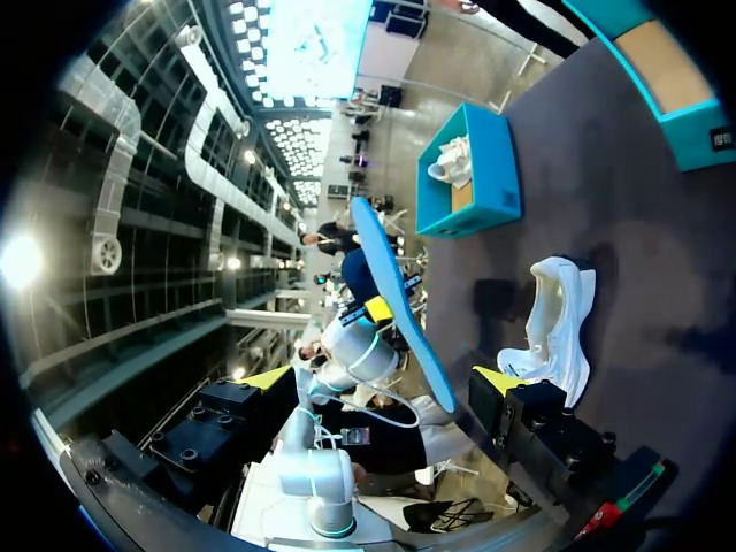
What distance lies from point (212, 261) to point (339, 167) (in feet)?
15.22

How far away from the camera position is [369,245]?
0.23 meters

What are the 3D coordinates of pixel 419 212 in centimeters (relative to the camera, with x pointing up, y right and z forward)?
(24.6, 12.2, 81.4)

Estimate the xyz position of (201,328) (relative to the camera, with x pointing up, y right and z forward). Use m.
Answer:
(-1.124, -4.498, 4.665)

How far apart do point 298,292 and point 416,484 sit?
251.57 inches

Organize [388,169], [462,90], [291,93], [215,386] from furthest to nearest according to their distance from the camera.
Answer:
1. [388,169]
2. [462,90]
3. [291,93]
4. [215,386]

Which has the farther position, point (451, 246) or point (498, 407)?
point (451, 246)

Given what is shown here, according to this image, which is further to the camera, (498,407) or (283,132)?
(283,132)

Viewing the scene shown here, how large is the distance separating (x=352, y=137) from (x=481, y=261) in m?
7.40

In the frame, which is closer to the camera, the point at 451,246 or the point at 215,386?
the point at 215,386

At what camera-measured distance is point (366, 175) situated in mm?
6834

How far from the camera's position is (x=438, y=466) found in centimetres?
163.0

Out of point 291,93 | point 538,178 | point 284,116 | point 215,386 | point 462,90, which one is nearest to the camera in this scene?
point 215,386

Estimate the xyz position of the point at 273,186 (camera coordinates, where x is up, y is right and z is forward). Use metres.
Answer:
(3.159, -3.656, 6.944)

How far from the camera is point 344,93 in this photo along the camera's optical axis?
1.32 meters

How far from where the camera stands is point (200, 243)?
483.8 centimetres

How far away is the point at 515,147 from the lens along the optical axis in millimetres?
483

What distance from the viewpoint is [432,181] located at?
2.703 feet

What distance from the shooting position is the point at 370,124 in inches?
263.44

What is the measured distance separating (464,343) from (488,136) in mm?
614

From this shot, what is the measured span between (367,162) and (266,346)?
6.69 metres

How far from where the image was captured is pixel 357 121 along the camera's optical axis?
248.61 inches

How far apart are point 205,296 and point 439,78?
7051 mm
